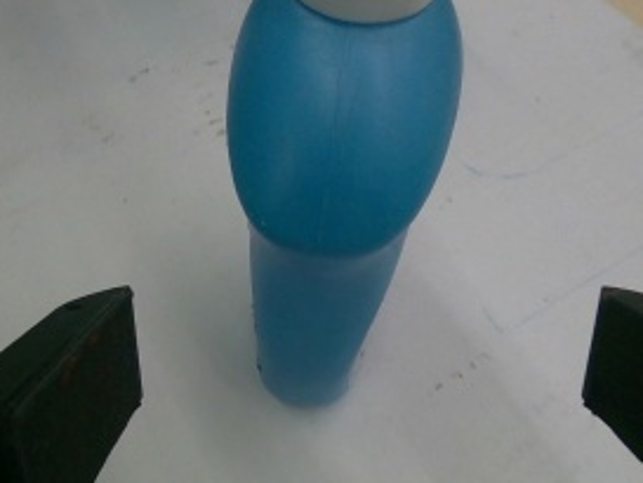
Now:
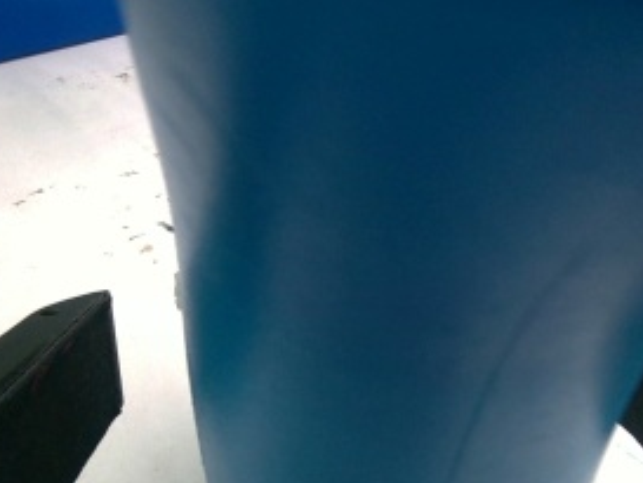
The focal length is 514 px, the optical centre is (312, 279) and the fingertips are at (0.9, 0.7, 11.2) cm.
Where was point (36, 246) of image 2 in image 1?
[147, 119]
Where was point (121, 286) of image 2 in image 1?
[200, 167]
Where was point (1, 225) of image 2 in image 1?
[122, 97]
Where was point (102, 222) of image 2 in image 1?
[192, 105]
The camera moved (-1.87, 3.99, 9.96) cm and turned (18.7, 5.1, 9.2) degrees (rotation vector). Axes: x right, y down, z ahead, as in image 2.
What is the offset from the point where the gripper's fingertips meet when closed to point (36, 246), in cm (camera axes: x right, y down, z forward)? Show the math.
In image 1: (147, 119)
Lens distortion: small
With the camera's turn undone = (147, 119) rotated by (-18.7, -5.1, -9.2) degrees = (92, 320)
Shift in y = 320 - 246 = 74 px
Pixels from centre = 320 - 279 = 41 px
Depth = (focal length * move down - pixels from centre * move ahead) / shift = (514 * 3.99 - 41 * 9.96) / 74 = (2050.86 - 408.36) / 74 = 1642.5 / 74 = 22.2 cm
Right of the camera = (x - centre x) * depth / focal length = (36 - 312) * 22.2 / 514 = -11.9 cm
Down from the camera = (y - centre y) * depth / focal length = (246 - 279) * 22.2 / 514 = -1.4 cm
Offset = (right, down, depth) - fingertips = (-11.9, -1.4, 22.2) - (0.9, 0.7, 11.2) = (-12.8, -2.1, 11.0) cm
Between the fingers? no
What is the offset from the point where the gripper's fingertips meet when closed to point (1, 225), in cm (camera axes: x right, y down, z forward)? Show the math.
In image 1: (122, 97)
Lens distortion: small
With the camera's turn undone = (122, 97) rotated by (-18.7, -5.1, -9.2) degrees = (66, 303)
Shift in y = 303 - 225 = 78 px
Pixels from centre = 303 - 279 = 24 px
Depth = (focal length * move down - pixels from centre * move ahead) / shift = (514 * 3.99 - 24 * 9.96) / 78 = (2050.86 - 239.04) / 78 = 1811.82 / 78 = 23.2 cm
Right of the camera: about -14.2 cm
Down from the camera: about -2.5 cm
Offset = (right, down, depth) - fingertips = (-14.2, -2.5, 23.2) - (0.9, 0.7, 11.2) = (-15.1, -3.2, 12.0) cm
Between the fingers? no
